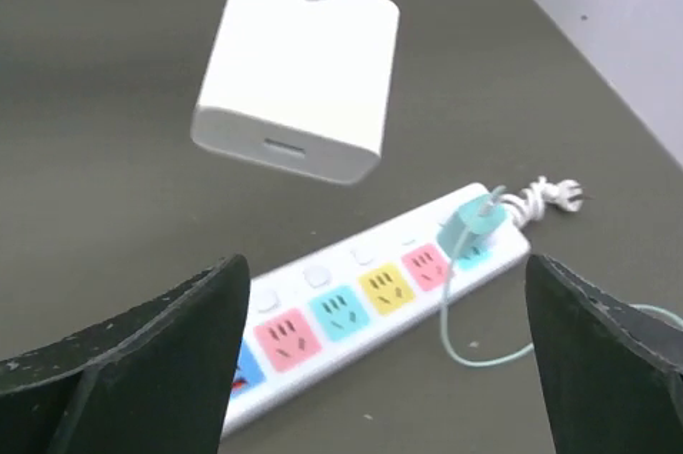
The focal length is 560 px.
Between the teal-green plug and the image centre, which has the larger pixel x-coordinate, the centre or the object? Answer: the object
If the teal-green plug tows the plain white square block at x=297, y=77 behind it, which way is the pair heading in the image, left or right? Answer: right
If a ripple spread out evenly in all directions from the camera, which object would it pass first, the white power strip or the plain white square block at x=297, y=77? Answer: the plain white square block
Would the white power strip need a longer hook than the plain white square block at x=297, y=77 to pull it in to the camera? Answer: yes
